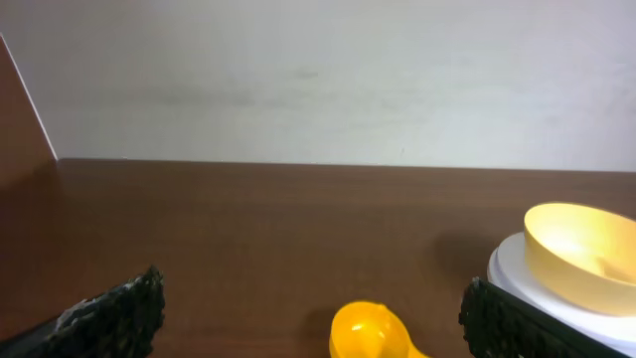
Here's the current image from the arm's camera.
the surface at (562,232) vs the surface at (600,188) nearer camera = The surface at (562,232)
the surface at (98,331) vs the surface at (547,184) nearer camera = The surface at (98,331)
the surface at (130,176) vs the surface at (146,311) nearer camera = The surface at (146,311)
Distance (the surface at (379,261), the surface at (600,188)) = 46 cm
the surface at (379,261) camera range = 39 cm
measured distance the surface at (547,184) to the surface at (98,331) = 68 cm
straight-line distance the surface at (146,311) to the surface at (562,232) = 40 cm
